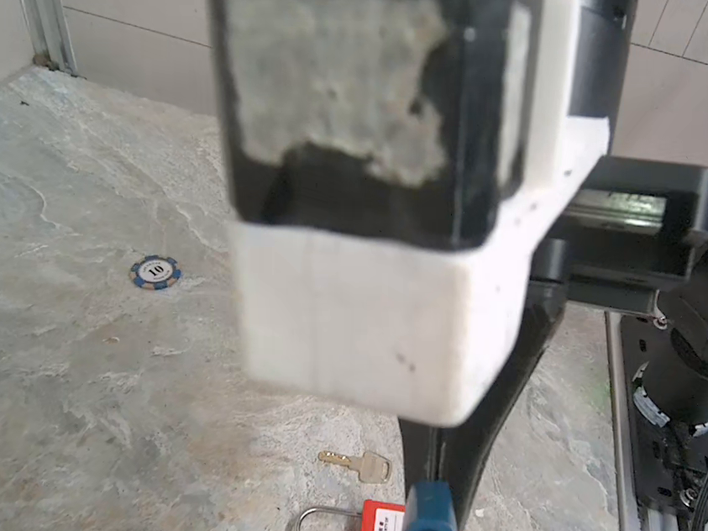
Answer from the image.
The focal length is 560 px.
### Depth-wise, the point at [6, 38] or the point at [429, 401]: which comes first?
point at [429, 401]

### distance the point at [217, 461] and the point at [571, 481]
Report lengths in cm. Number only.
25.9

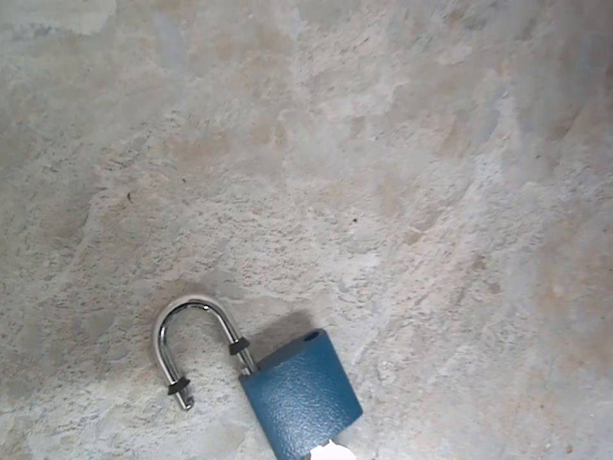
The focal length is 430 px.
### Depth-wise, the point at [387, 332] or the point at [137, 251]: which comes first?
point at [137, 251]

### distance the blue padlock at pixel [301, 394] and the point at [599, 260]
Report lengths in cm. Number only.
16.1

